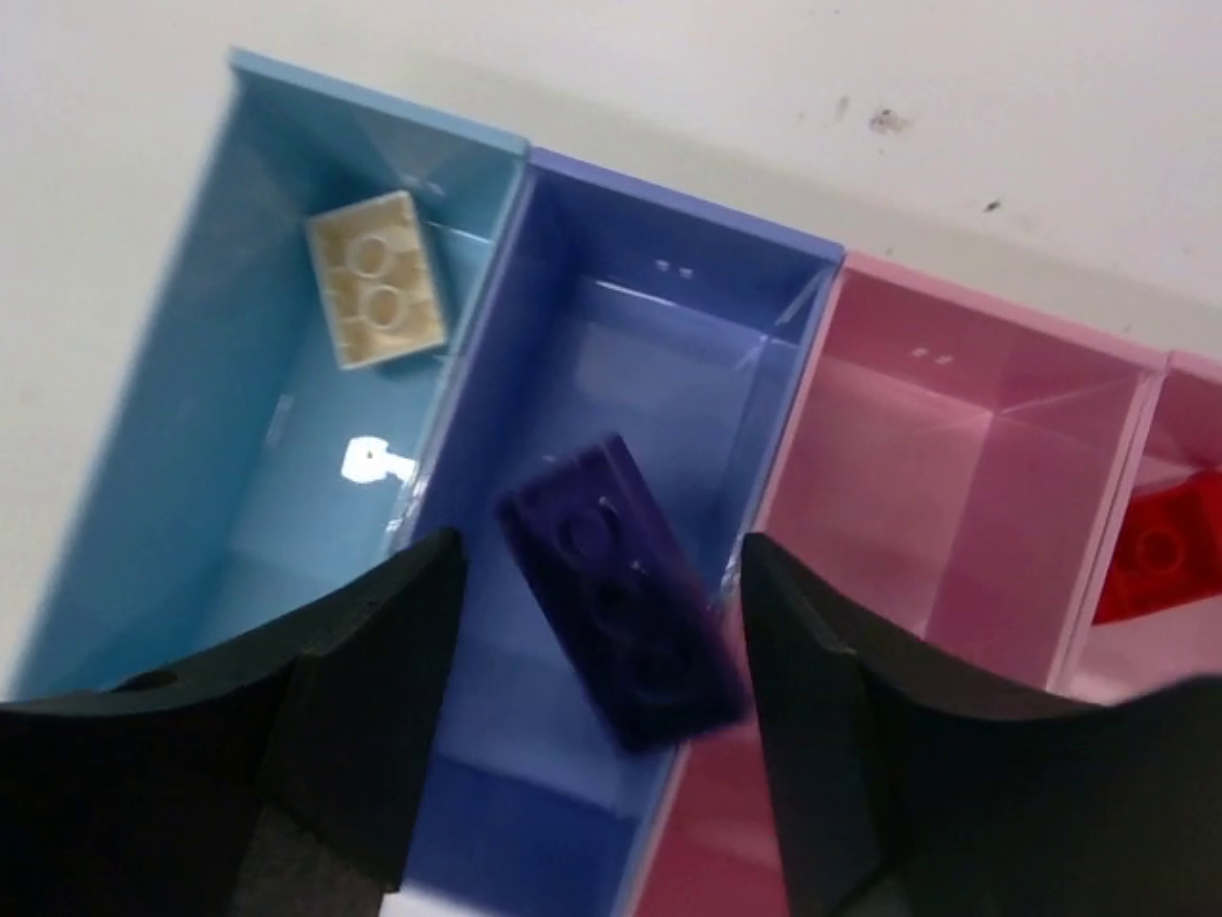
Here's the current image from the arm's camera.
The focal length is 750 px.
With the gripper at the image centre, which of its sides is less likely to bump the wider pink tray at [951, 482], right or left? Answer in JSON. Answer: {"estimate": "left"}
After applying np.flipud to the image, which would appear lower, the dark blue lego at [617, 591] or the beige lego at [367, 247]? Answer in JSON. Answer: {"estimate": "the beige lego"}
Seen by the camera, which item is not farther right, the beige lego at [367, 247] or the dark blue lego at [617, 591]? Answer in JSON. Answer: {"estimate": "the beige lego"}
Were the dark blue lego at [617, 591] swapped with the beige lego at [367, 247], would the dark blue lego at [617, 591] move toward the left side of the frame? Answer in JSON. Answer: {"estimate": "yes"}
